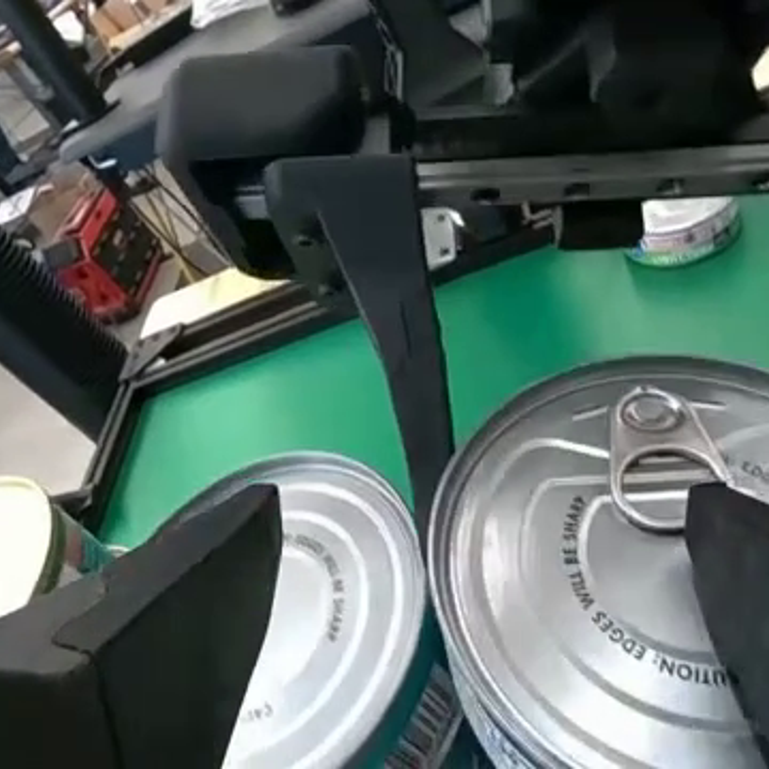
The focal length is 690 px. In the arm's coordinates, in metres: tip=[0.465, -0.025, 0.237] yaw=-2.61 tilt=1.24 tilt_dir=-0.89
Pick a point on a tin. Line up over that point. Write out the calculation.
Tin: pixel (586, 671)
Going straight down, the gripper lands at: (502, 536)
Offset right in the image ≈ 0.008 m
Offset up in the image ≈ -0.021 m
Image right, in the arm's axes = (cos(yaw), sin(yaw)) = (cos(-2.61), sin(-2.61)) = (-0.862, -0.507)
Image up, in the arm's axes = (-sin(yaw), cos(yaw)) = (0.507, -0.862)
Move = offset right · image right + offset up · image up = 0.008 · (-0.862, -0.507) + (-0.021) · (0.507, -0.862) = (-0.018, 0.014) m
Target = tip + move = (0.465, -0.025) + (-0.018, 0.014) = (0.447, -0.011) m
Distance to move = √((-0.018)² + 0.014²) = 0.023 m
Already lined up (within 0.02 m)? 0.023 ≥ 0.02, so no
